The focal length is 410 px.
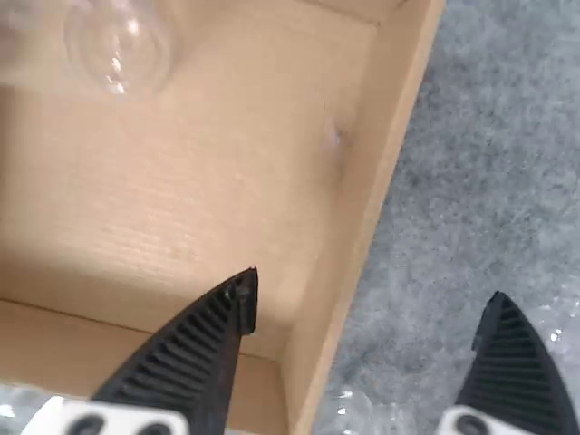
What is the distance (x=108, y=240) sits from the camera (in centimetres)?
18.4

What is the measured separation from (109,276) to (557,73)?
21.3 cm

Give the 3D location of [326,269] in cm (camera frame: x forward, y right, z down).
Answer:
(16.2, 1.1, 2.0)

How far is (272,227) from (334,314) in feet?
0.202

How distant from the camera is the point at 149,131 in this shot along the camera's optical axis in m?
0.175

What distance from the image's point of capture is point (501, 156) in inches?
6.89

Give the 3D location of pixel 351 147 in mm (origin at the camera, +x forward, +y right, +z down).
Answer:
(174, 23, -31)

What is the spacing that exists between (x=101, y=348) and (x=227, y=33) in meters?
0.142

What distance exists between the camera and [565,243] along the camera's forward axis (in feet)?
0.594

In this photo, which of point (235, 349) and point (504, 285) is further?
point (504, 285)

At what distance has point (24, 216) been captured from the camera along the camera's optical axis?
0.592 ft

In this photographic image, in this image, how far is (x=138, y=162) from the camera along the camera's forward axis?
177 millimetres

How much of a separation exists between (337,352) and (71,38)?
0.578ft

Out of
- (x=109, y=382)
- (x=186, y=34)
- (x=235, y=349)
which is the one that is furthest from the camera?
(x=186, y=34)

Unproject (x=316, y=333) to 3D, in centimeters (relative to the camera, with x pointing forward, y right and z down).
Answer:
(14.8, 0.7, 4.2)

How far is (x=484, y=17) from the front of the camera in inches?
6.51

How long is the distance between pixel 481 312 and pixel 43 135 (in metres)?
0.207

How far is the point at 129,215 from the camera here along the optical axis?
18.2 cm

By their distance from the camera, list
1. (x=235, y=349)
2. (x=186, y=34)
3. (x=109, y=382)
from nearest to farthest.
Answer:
(x=109, y=382) < (x=235, y=349) < (x=186, y=34)

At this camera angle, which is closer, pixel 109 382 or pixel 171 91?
pixel 109 382

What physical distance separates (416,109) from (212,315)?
0.391 ft

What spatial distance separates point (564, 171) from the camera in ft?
0.581
